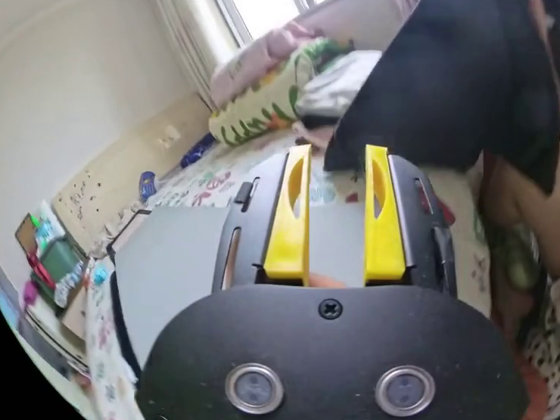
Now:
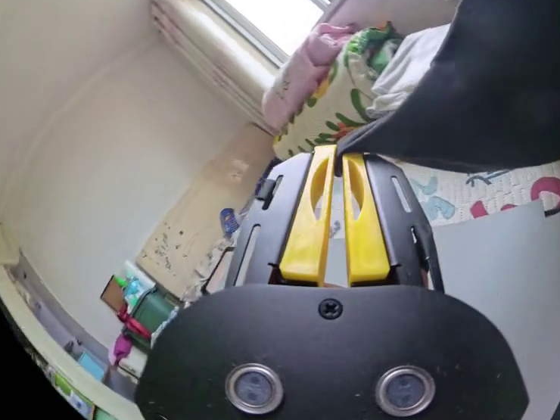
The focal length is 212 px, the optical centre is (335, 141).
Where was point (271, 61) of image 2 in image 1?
[235, 39]
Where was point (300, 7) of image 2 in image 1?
[279, 0]
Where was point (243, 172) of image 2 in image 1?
[173, 140]
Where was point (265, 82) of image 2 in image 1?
[221, 57]
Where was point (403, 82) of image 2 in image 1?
[333, 87]
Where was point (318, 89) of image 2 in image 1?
[264, 78]
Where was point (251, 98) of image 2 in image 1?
[204, 69]
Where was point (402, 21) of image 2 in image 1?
[362, 42]
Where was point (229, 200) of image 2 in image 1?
[152, 164]
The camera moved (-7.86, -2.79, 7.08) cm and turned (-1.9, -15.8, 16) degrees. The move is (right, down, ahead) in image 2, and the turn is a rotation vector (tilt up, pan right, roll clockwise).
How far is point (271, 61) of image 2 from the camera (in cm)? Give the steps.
Match in image 1: (235, 39)
Lens distortion: too large to triangulate
Depth ~ 247.5 cm
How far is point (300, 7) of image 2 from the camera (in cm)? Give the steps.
Match in image 1: (279, 0)
Lens distortion: too large to triangulate
Depth ~ 190.6 cm
